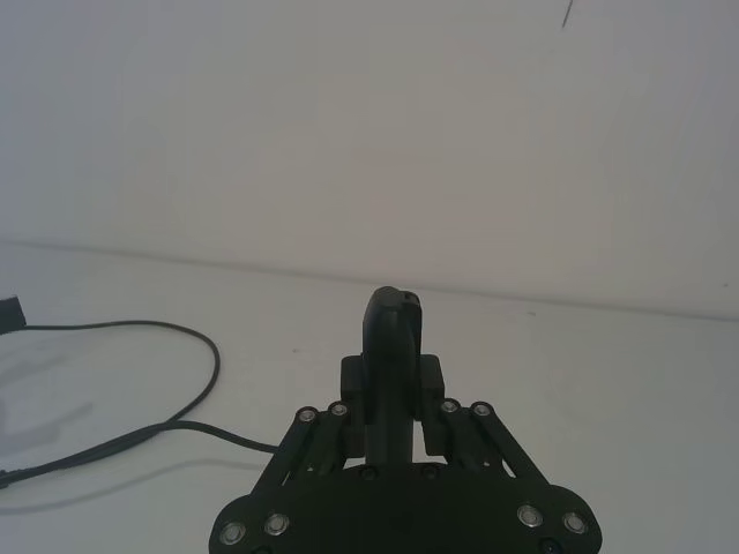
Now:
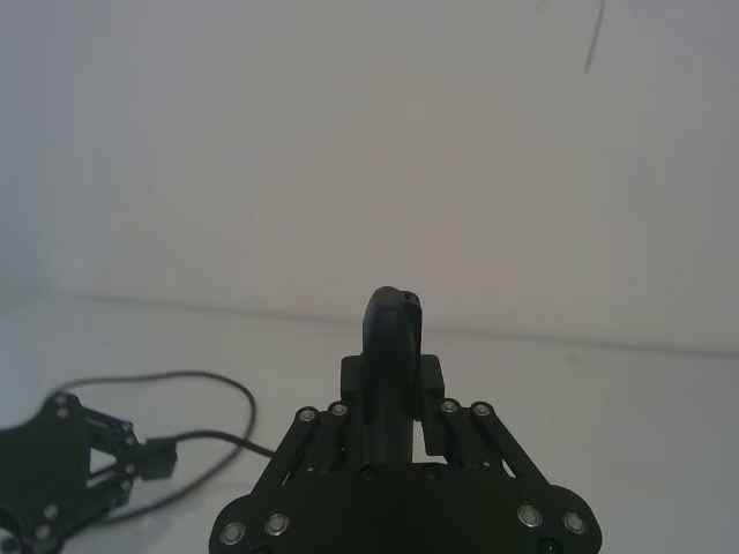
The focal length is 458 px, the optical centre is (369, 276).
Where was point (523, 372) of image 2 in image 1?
[487, 328]
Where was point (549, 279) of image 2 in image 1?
[515, 240]
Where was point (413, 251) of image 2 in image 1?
[384, 207]
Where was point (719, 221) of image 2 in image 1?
[679, 188]
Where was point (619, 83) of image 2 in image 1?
[596, 44]
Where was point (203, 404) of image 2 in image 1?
[164, 354]
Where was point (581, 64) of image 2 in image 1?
[560, 21]
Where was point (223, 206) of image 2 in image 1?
[186, 152]
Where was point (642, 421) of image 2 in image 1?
[597, 375]
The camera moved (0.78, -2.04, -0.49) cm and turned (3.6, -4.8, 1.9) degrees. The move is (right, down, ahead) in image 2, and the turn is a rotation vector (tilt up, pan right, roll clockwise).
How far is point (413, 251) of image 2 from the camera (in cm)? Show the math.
In image 1: (384, 207)
Lens distortion: small
Without the rotation = (384, 207) rotated by (-3.6, 4.8, -1.9) degrees = (421, 235)
Shift in y = 235 − 251 = -16 px
Pixels from centre = 235 − 276 = -41 px
Depth = (focal length × move down − pixels from centre × move ahead) ÷ shift = (458 × (-2.04) − (-41) × (-0.49)) ÷ (-16) = (-934.32 − 20.09) ÷ (-16) = -954.41 ÷ (-16) = 59.7 cm
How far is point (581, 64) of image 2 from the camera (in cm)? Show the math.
In image 1: (560, 21)
Lens distortion: small
Without the rotation = (560, 21) rotated by (-3.6, 4.8, -1.9) degrees = (591, 42)
Shift in y = 42 − 64 = -22 px
Pixels from centre = 42 − 276 = -234 px
Depth = (focal length × move down − pixels from centre × move ahead) ÷ shift = (458 × (-2.04) − (-234) × (-0.49)) ÷ (-22) = (-934.32 − 114.66) ÷ (-22) = -1048.98 ÷ (-22) = 47.7 cm
